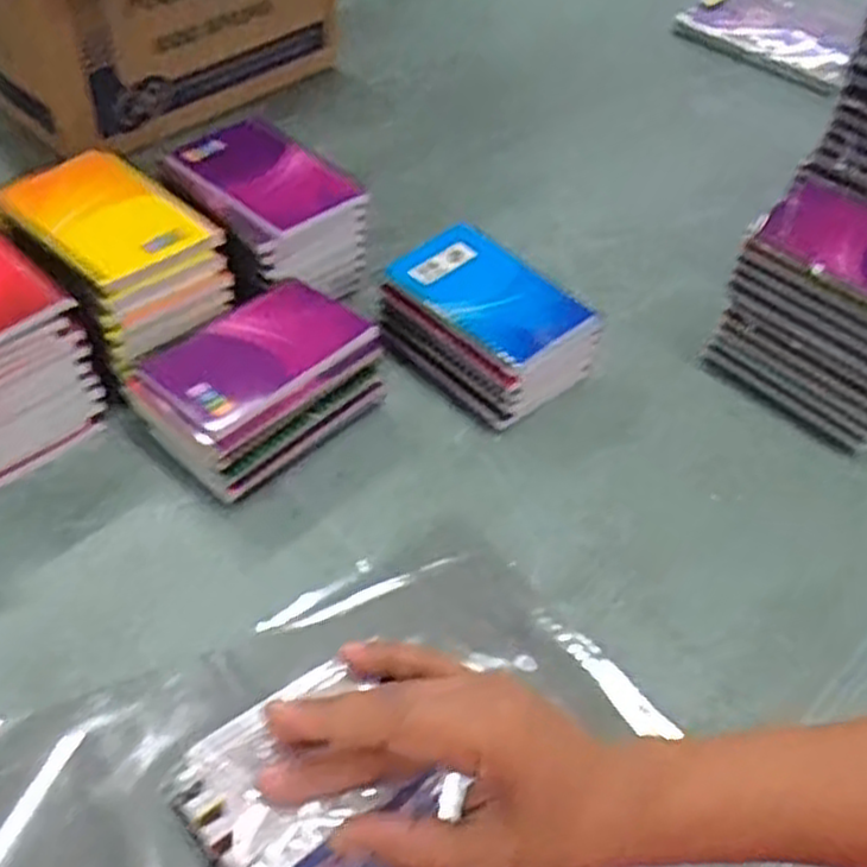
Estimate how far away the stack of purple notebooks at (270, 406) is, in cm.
57.7
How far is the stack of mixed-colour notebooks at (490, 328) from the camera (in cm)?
62.0
